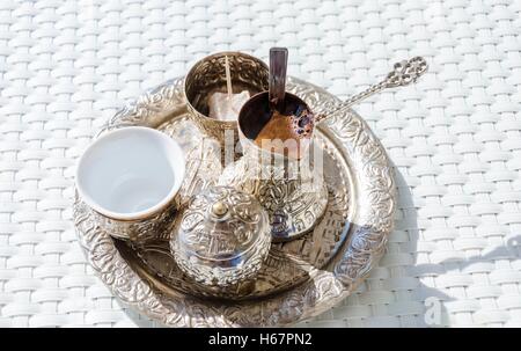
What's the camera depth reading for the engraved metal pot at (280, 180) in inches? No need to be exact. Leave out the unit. 22
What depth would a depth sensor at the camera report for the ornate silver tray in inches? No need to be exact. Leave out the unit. 23
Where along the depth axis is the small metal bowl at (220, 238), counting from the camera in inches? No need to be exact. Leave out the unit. 21
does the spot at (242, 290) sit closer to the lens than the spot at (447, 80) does yes
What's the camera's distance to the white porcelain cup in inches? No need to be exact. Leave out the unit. 23
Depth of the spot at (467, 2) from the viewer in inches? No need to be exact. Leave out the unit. 28
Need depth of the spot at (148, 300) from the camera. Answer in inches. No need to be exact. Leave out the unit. 22
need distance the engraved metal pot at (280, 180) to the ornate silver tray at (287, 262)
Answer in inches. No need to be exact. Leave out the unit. 2
